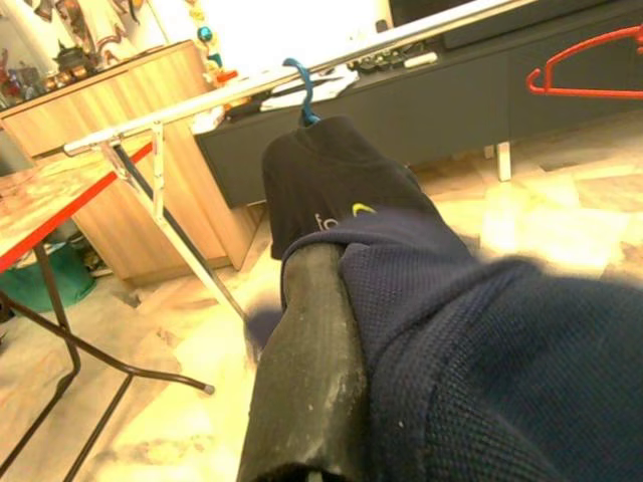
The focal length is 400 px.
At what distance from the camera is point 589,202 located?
4.383ft

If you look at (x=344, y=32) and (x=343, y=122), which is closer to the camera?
(x=343, y=122)

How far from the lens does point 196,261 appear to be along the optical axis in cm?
69.2

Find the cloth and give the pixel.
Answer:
[482,373]

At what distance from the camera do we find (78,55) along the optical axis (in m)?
1.349

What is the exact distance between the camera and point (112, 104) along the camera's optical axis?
1290 millimetres

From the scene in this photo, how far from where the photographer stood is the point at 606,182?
1395 mm

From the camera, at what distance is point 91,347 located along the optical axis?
1.089 m

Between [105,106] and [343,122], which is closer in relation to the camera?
[343,122]

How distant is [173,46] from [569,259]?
153.1cm

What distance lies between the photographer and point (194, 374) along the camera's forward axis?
1.240 meters

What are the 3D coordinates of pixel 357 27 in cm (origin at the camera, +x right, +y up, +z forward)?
(14.4, 86.1, 159.3)

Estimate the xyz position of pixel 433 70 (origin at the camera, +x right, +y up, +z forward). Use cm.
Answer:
(36.3, 56.0, 129.4)

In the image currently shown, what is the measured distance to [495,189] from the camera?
5.150ft

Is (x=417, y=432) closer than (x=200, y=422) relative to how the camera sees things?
Yes

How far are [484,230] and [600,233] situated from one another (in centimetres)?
33.1

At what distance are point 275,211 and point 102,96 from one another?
0.942 metres

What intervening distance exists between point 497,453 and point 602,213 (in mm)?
1479
